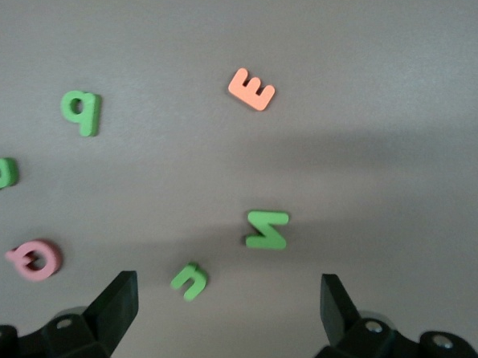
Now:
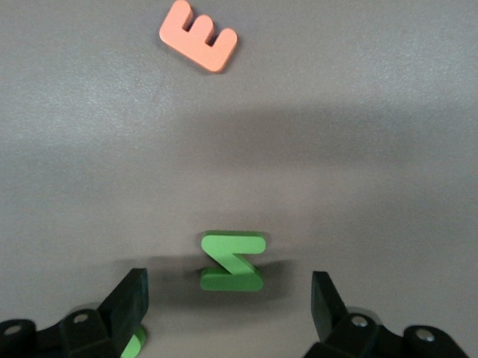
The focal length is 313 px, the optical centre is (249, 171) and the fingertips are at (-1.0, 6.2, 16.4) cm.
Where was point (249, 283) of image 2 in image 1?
[277, 243]
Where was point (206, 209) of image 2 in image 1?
[250, 195]
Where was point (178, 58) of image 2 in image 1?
[238, 101]
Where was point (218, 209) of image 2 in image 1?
[258, 195]
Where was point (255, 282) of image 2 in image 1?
[281, 243]
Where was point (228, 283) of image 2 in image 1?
[263, 243]
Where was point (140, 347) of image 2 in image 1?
[205, 285]
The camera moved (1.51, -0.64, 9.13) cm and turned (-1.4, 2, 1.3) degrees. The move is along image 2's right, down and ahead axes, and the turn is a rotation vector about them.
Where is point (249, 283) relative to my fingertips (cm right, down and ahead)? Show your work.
Match in image 1: (277, 243)
Lens distortion: small
Without the rotation = (277, 243) rotated by (1.4, -2, -1.3) degrees = (267, 234)
Disparity in y = 234 - 283 = -49 px
Pixels from centre = 234 - 171 = 63 px
Depth = (focal length × move down - pixels from centre × move ahead) / disparity = (313 × (-0.64) - 63 × 9.13) / (-49) = (-200.32 - 575.19) / (-49) = -775.51 / (-49) = 15.8 cm
Right of the camera = (x - centre x) × depth / focal length = (249 - 249) × 15.8 / 313 = 0.0 cm
Down from the camera = (y - centre y) × depth / focal length = (283 - 171) × 15.8 / 313 = 5.7 cm
From the fingertips = (right, down, depth) - fingertips = (0.0, 5.7, 15.8) - (-1.0, 6.2, 16.4) = (1.0, -0.5, -0.6) cm
Would the fingertips close on that exact spot? yes
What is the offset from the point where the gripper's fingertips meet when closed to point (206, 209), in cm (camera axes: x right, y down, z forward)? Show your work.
Match in image 1: (250, 195)
Lens distortion: small
Without the rotation = (250, 195) rotated by (1.4, -2, -1.3) degrees = (240, 187)
Disparity in x = 240 - 206 = 34 px
Pixels from centre = 240 - 249 = -9 px
Depth = (focal length × move right - pixels from centre × move ahead) / disparity = (313 × 1.51 - (-9) × 9.13) / 34 = (472.63 - (-82.17)) / 34 = 554.8 / 34 = 16.3 cm
Right of the camera = (x - centre x) × depth / focal length = (206 - 249) × 16.3 / 313 = -2.2 cm
Down from the camera = (y - centre y) × depth / focal length = (209 - 171) × 16.3 / 313 = 2.0 cm
From the fingertips = (right, down, depth) - fingertips = (-2.2, 2.0, 16.3) - (-1.0, 6.2, 16.4) = (-1.2, -4.2, -0.1) cm
Would the fingertips close on that exact spot? no
